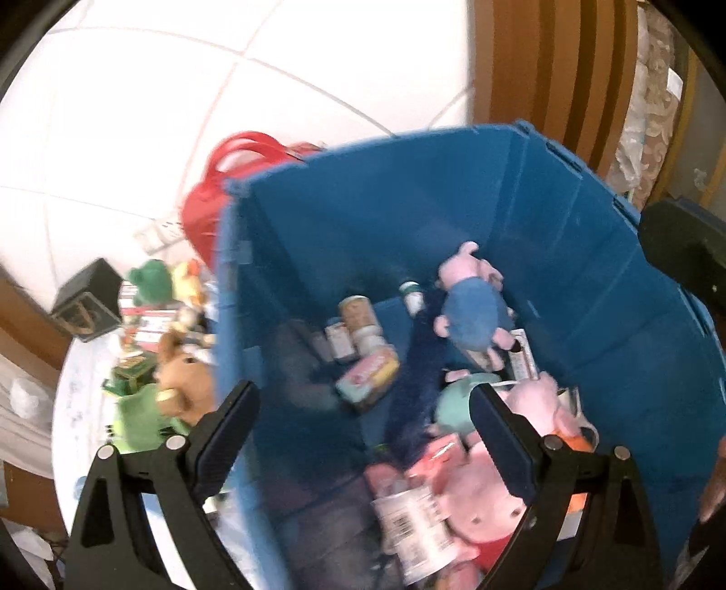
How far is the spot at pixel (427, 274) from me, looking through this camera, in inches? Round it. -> 19 in
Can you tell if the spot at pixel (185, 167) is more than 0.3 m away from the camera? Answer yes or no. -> Yes
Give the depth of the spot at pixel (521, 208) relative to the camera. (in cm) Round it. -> 34 cm
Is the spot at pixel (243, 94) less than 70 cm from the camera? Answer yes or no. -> Yes
